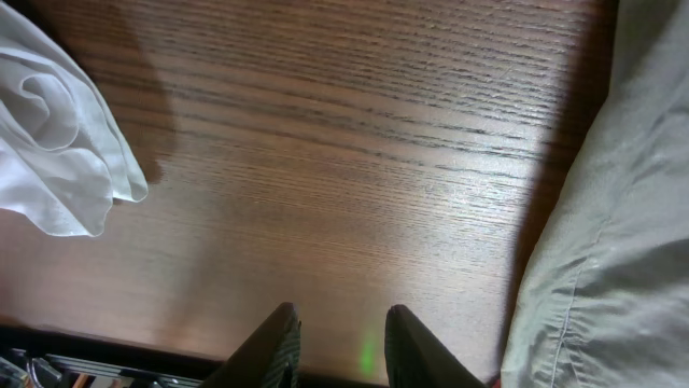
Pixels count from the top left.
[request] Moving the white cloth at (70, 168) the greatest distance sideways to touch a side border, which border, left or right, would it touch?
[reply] Right
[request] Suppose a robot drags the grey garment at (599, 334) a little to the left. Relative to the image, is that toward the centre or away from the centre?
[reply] Toward the centre
